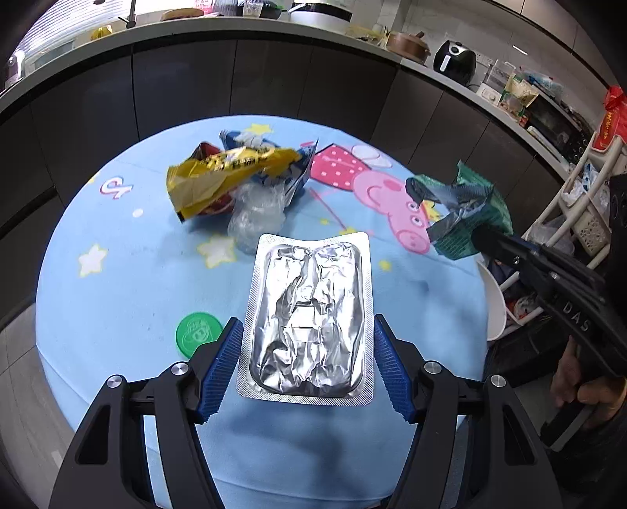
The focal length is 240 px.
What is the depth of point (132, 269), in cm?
17.3
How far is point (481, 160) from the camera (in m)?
0.949
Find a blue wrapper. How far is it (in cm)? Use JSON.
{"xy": [303, 166], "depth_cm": 23.8}
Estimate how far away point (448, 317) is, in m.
0.211
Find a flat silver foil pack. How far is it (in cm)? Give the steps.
Position in the image: (310, 317)
Edges: (245, 318), (374, 319)
Size in pixels = sqrt((374 - 245)^2 + (319 - 318)^2) = 129 px
Real size ≈ 6.5 cm
Distance = focal length * real size / size in pixels = 240 * 6.5 / 129 = 12.1 cm
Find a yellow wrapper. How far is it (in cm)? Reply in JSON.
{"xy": [223, 176], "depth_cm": 17.7}
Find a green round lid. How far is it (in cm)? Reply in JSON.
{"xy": [198, 333], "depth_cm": 15.1}
